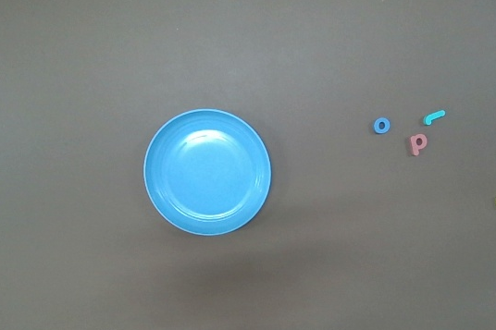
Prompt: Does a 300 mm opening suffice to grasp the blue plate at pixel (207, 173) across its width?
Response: Yes.

